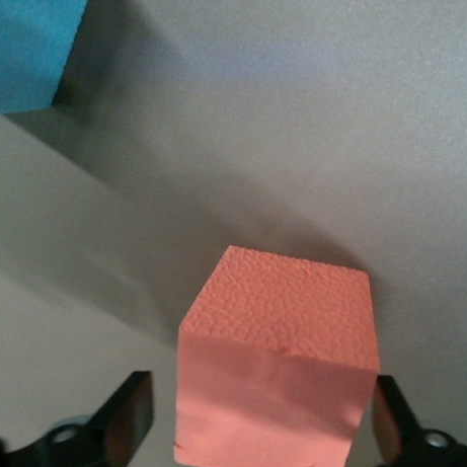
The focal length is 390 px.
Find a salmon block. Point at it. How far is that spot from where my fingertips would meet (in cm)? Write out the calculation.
Where the fingertips would meet: at (263, 395), depth ≈ 16.4 cm
Salmon block: at (280, 356), depth ≈ 11.3 cm
Forward = object depth - fingertip depth = 11.3 - 16.4 = -5.1 cm
Right of the fingertips ≈ 0.8 cm
Down from the fingertips ≈ -3.1 cm
Distance = √(forward² + right² + down²) = √((-5.1)² + 0.8² + (-3.1)²) = 6.0 cm
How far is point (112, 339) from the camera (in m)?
0.196
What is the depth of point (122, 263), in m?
0.176
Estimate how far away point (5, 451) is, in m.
0.101
